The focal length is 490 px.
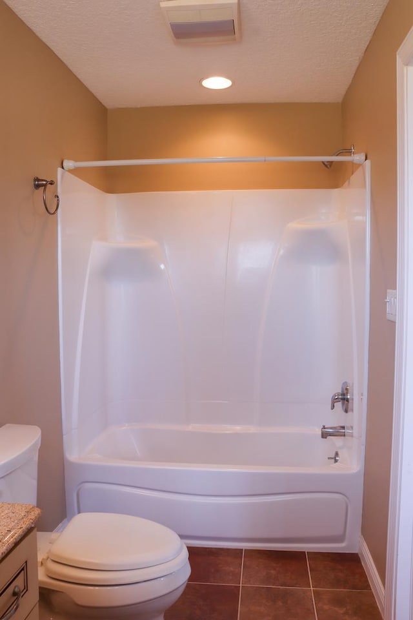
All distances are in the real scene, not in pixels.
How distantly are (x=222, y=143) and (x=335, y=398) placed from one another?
174cm

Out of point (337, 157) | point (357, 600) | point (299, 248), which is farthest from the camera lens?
point (299, 248)

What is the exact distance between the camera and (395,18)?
1.84 m

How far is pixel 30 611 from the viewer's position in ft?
3.56

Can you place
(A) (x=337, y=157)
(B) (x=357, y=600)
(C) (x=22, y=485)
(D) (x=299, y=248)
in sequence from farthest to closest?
(D) (x=299, y=248) → (A) (x=337, y=157) → (B) (x=357, y=600) → (C) (x=22, y=485)

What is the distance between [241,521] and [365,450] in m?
0.71

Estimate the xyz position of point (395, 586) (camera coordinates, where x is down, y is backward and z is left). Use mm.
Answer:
(993, -1758, -678)

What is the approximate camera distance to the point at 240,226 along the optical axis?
3.12 meters

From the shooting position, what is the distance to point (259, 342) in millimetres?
3156

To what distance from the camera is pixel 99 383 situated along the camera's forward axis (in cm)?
306

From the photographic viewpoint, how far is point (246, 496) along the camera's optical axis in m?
2.46

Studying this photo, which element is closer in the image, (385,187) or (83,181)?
(385,187)

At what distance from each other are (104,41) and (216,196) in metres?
1.12

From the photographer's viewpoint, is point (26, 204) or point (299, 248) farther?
point (299, 248)

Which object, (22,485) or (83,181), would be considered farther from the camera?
(83,181)

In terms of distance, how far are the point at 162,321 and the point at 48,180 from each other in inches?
48.5

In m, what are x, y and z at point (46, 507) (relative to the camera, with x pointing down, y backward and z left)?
(0.96, -2.37, 0.77)

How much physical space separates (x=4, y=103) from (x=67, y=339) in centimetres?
115

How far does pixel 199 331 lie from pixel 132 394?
0.62m

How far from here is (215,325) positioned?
3.18 metres

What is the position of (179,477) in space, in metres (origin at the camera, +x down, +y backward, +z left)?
(0.84, -2.47, 0.14)

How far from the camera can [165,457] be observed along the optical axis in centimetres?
314

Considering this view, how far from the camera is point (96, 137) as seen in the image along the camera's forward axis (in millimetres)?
3045
